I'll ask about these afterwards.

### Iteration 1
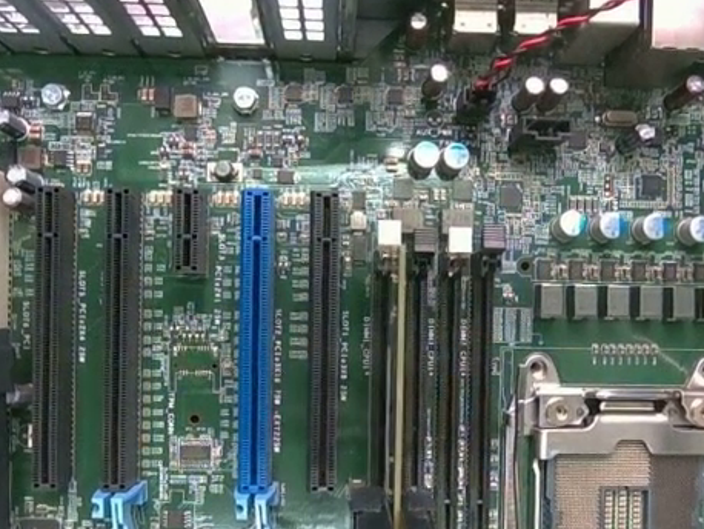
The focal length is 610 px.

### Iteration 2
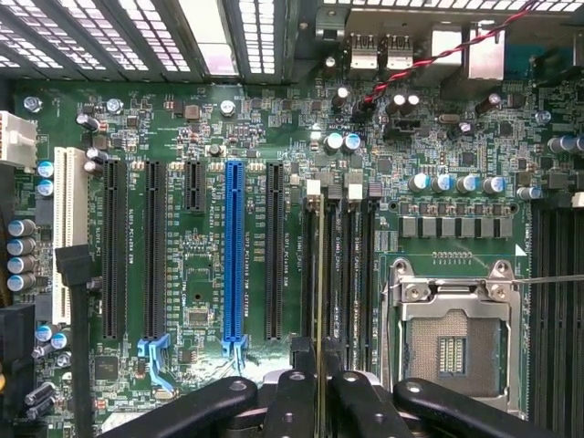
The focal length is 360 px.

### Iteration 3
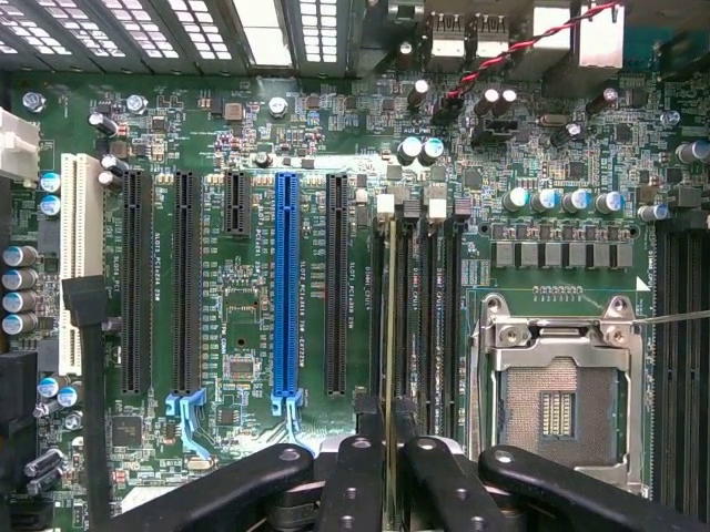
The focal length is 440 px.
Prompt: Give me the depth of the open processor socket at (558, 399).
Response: 7.4 inches

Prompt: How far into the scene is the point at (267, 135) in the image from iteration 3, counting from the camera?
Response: 7.3 inches

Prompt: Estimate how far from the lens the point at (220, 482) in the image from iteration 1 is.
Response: 7.3 inches

